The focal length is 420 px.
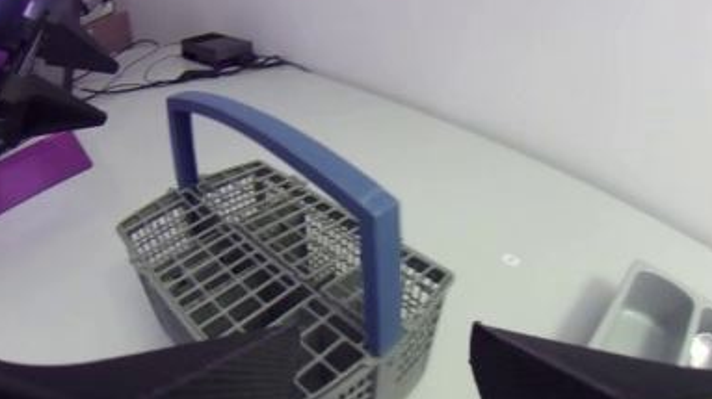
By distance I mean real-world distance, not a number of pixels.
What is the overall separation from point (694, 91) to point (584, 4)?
20.3 cm

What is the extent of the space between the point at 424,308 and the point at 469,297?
0.177m

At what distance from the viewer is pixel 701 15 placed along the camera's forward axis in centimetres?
38.1

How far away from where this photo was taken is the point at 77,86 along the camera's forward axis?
1.000 metres

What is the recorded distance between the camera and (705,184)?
1.513ft

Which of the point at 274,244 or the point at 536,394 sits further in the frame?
the point at 274,244

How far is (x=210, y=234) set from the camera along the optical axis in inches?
11.53

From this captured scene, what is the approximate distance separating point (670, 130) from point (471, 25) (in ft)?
1.204

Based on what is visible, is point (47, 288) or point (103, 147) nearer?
point (47, 288)

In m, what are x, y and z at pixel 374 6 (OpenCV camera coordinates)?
(0.031, -0.389, 0.788)

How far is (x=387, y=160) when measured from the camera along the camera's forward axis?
634 millimetres

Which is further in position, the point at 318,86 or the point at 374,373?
the point at 318,86

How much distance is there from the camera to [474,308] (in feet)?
1.287

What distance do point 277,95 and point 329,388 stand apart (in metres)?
0.748

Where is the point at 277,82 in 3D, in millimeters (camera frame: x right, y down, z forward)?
(-180, -267, 929)

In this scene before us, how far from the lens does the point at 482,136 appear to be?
0.737 metres

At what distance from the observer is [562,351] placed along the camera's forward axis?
0.237ft
